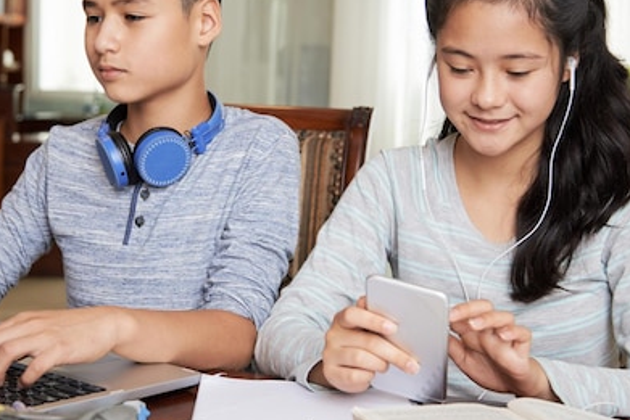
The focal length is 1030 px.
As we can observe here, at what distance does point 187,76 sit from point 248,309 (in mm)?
351

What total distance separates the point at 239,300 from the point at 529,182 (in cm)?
39

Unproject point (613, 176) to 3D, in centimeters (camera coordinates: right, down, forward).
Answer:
(35, -4, 124)

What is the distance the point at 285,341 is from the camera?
110 centimetres

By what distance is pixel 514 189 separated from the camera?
1.29 m

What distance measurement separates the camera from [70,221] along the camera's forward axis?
137 centimetres

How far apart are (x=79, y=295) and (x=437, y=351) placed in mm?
639

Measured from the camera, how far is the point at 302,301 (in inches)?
46.9

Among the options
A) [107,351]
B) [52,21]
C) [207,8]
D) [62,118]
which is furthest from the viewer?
[52,21]

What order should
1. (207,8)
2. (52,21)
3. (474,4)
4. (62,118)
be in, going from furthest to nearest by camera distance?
(52,21), (62,118), (207,8), (474,4)

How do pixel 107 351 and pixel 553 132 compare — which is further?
pixel 553 132

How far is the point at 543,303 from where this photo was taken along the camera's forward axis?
4.07 ft

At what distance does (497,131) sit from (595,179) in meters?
0.15

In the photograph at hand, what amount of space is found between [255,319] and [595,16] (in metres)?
0.55

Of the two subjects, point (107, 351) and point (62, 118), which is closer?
point (107, 351)

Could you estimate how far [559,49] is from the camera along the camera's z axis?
3.95 ft

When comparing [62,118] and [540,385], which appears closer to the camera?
[540,385]

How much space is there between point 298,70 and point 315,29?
17 cm

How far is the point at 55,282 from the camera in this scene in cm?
493

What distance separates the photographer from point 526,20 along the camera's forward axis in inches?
45.9

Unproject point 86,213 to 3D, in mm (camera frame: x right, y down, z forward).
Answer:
(-306, 4, 1366)

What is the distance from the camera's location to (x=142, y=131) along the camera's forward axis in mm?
1407

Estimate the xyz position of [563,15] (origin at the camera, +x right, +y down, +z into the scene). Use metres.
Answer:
(0.28, -0.22, 1.19)
